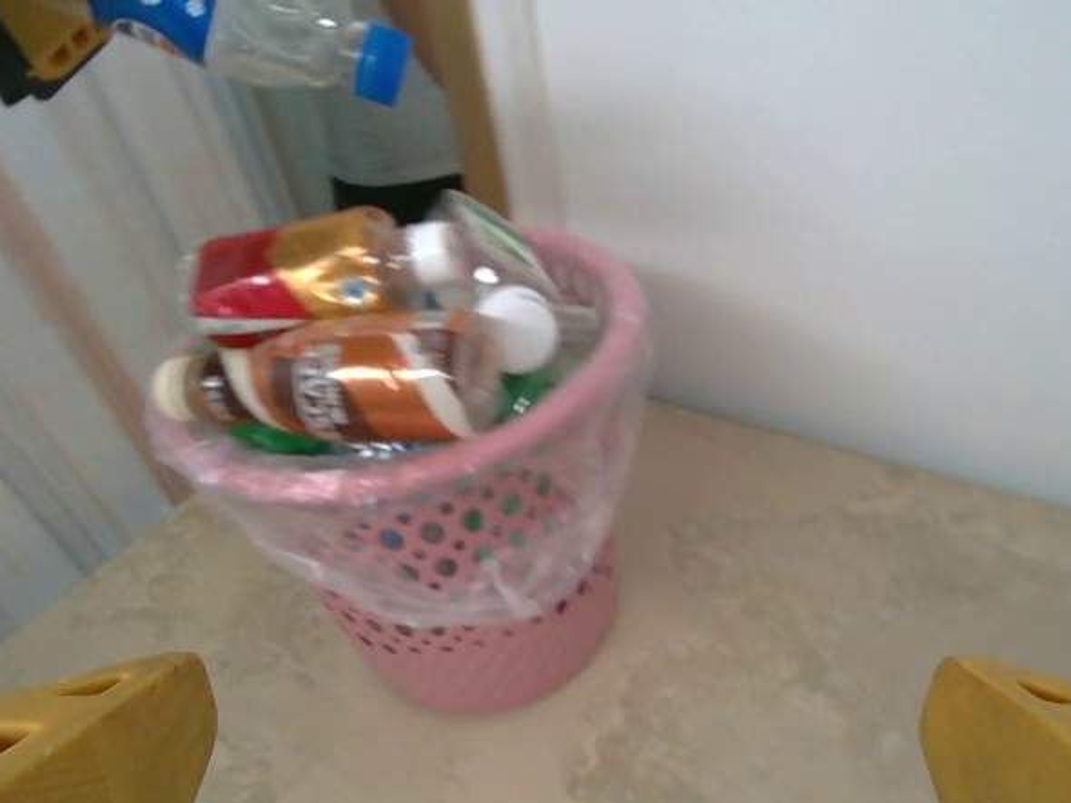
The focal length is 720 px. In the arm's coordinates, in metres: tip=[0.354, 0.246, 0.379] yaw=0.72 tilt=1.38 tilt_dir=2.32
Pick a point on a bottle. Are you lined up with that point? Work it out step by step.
Bottle: pixel (414, 376)
Spot straight below the gripper: below the picture
Gap right in the picture: about -0.073 m
Gap up in the picture: about 0.188 m
Picture right, in the arm's axes = (cos(yaw), sin(yaw)) = (cos(0.72), sin(0.72)) = (0.752, 0.659)
Picture up, in the arm's axes = (-sin(yaw), cos(yaw)) = (-0.659, 0.752)
Move = gap right * picture right + gap up * picture up = -0.073 * (0.752, 0.659) + 0.188 * (-0.659, 0.752) = (-0.179, 0.093) m
New position = tip + move = (0.354, 0.246) + (-0.179, 0.093) = (0.175, 0.339) m
Distance to move = sqrt((-0.179)^2 + 0.093^2) = 0.202 m
Lined up (within 0.02 m)? 0.202 >= 0.02, so no
